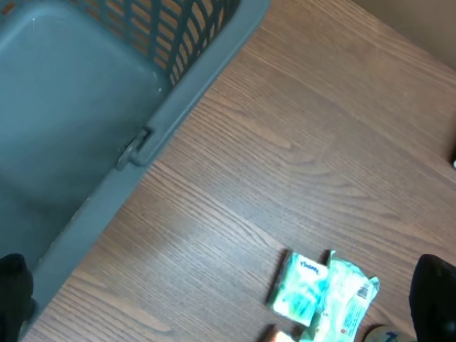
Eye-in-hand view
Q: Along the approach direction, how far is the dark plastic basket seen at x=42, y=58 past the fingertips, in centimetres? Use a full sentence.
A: Looking down the gripper's axis, the fingertips are behind the dark plastic basket seen at x=42, y=58 by 37.4 centimetres.
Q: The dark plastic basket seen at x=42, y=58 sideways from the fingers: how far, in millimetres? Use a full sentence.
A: The arm's lateral step to align the jaws with the dark plastic basket seen at x=42, y=58 is 203 millimetres left.
